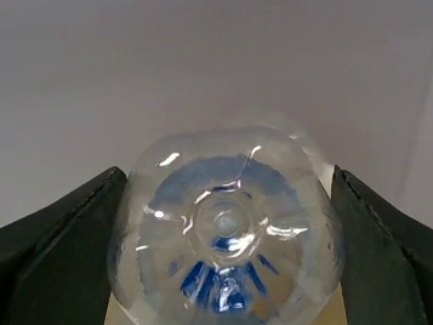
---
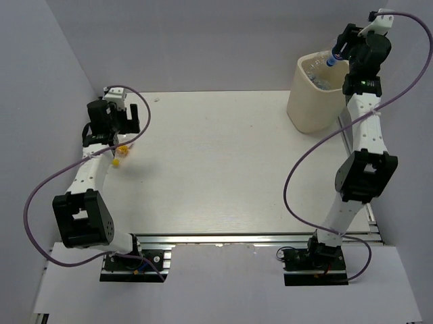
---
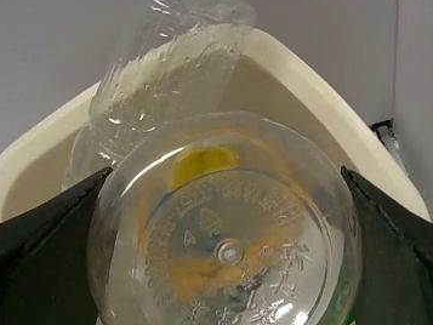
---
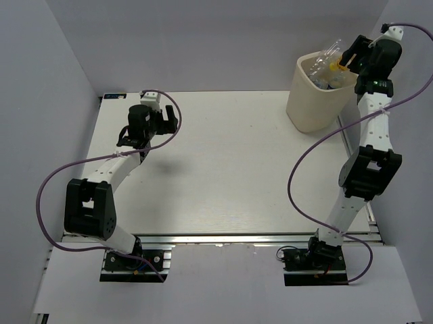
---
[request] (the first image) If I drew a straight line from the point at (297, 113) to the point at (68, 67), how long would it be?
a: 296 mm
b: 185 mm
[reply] b
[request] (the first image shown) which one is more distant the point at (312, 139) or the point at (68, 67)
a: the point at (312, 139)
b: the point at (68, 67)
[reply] a
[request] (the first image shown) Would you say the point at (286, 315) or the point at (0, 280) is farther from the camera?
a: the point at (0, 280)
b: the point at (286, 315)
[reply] b
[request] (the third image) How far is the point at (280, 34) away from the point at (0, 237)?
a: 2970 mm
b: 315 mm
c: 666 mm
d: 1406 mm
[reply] b
